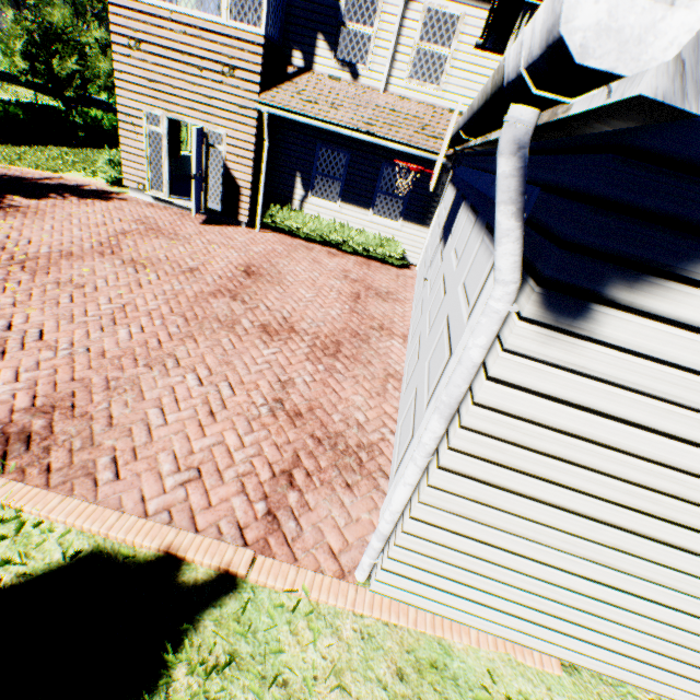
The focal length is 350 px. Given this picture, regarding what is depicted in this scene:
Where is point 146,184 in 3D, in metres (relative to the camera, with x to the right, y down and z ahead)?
(-6.28, -5.10, 10.78)

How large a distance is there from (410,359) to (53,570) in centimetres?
441

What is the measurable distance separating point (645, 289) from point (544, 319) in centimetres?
37

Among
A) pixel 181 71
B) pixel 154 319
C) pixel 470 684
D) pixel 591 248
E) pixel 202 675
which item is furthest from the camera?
pixel 181 71

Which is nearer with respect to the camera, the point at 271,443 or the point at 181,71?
the point at 271,443

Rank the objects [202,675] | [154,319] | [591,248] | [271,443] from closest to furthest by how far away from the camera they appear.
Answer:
1. [591,248]
2. [202,675]
3. [271,443]
4. [154,319]

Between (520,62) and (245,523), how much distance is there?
351 cm

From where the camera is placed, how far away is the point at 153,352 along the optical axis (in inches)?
191

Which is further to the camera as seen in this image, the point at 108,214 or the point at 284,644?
the point at 108,214

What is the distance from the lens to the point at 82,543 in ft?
9.00

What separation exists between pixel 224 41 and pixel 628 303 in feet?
36.7

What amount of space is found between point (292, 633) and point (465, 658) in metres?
1.29

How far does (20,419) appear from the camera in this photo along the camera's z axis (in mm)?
3527

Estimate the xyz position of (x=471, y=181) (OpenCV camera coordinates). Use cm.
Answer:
(159, -220, 455)

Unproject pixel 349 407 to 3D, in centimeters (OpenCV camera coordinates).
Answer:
(-1, 79, 481)

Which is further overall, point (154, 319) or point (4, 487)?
point (154, 319)

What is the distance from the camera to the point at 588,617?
243 cm

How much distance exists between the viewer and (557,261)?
55.5 inches

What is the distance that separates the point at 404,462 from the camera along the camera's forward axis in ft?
10.0

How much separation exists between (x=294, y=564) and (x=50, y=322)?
479 cm

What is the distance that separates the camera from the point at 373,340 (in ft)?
21.6

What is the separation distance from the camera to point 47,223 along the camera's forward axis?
25.9ft

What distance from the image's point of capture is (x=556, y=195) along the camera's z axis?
5.19ft
